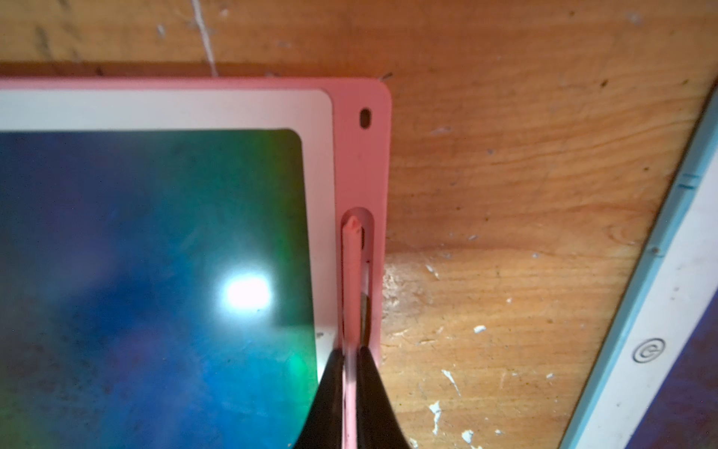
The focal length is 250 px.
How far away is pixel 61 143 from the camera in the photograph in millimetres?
64

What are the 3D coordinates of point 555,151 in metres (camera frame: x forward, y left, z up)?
(0.078, -0.063, 0.020)

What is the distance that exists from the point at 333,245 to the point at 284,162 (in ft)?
0.09

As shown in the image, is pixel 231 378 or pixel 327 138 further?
pixel 231 378

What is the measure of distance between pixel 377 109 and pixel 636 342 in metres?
0.14

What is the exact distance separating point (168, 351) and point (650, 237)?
0.18 meters

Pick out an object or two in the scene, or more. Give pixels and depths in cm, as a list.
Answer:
- tablet (361,155): 6.9 cm

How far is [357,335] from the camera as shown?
0.09 metres

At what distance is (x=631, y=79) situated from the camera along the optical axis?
72 millimetres

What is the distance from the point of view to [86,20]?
0.202ft

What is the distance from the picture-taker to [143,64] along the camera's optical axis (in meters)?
0.07

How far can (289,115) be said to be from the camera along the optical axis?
6.5 cm

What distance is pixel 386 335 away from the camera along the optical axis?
0.331ft

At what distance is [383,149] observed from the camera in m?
0.07

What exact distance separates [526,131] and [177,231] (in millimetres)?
108

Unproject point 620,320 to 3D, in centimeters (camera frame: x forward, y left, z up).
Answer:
(10.1, -10.8, -3.8)
